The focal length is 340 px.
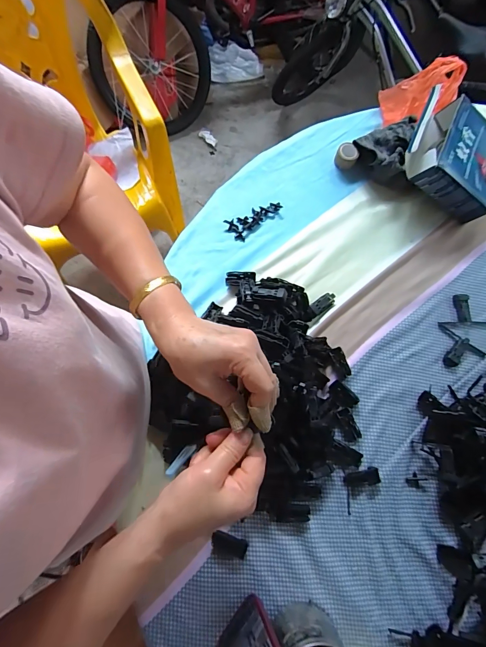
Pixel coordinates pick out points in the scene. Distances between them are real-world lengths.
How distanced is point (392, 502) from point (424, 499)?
4.7cm

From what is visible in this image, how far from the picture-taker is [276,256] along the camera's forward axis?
55.5cm

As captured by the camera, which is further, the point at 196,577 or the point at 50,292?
the point at 196,577

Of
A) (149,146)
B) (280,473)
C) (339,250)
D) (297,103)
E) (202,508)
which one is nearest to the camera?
(202,508)

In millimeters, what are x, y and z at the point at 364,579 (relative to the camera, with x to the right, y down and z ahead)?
(164, 344, 441)

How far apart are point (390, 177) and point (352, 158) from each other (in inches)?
2.90

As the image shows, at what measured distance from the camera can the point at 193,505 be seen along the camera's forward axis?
0.248 metres

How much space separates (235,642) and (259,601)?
0.048 meters

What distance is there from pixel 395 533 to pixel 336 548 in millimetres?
88

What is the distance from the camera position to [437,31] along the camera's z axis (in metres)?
1.154

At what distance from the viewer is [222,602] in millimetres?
432

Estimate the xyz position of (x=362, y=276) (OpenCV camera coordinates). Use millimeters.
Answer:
(196, -77, 547)

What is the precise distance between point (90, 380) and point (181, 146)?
1.747 metres

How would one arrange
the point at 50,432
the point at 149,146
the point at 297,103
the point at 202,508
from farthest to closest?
the point at 297,103 → the point at 149,146 → the point at 202,508 → the point at 50,432

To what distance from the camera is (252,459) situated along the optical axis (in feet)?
0.937

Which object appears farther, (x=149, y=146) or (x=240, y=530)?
(x=149, y=146)

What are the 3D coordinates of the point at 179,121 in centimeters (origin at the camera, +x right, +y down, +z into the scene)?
(-30.4, -97.3, 163.7)

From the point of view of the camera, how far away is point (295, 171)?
1.988ft

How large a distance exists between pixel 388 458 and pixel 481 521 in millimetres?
132

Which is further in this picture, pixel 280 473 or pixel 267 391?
pixel 280 473

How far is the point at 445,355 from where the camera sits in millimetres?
518

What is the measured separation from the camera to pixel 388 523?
461mm

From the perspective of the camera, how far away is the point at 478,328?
538 mm
